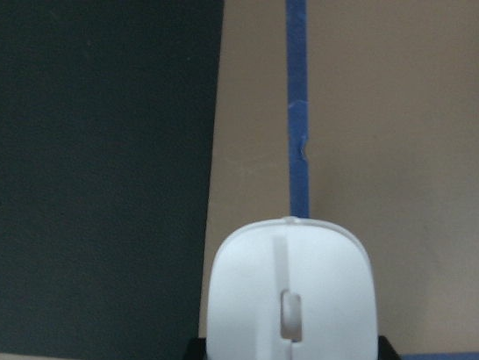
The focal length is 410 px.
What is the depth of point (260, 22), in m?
0.20
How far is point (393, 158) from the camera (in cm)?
20.9
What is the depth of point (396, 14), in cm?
20.1
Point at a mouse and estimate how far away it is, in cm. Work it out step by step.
Pixel: (293, 331)
Edges: (207, 319), (375, 319)
Apparent span = 375 − 207 = 168 px
True span ≈ 5.7 cm
Distance from the camera = focal length × true span / apparent span = 410 × 5.7 / 168 = 13.9 cm
